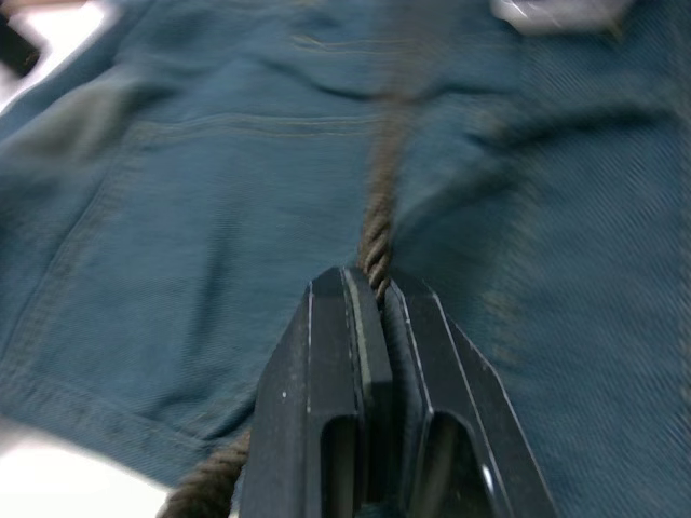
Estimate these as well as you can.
Work out how far pixel x=652, y=486 is from the camera's viewpoint. Answer in a sentence. The picture puts pixel x=652, y=486 at a depth of 9.8 cm.
How far back from the lens is the braided belt located at x=375, y=232? Answer in a sentence. The depth of the braided belt located at x=375, y=232 is 9.6 cm.
Pixel x=314, y=344 further away than pixel x=79, y=214? (yes/no) no
What depth would a depth sensor at the camera report for pixel x=254, y=110? Answer in a sentence. From where the picture was taken, pixel x=254, y=110 is about 23.0 cm away.
Pixel x=262, y=396 and pixel x=381, y=51: which is further from the camera? Answer in a sentence. Of pixel x=262, y=396 and pixel x=381, y=51, the more remote from the camera is pixel x=381, y=51.
For this image, determine the depth of pixel x=339, y=309. Answer in a sentence. In camera coordinates, pixel x=339, y=309 has a depth of 7.1 cm.
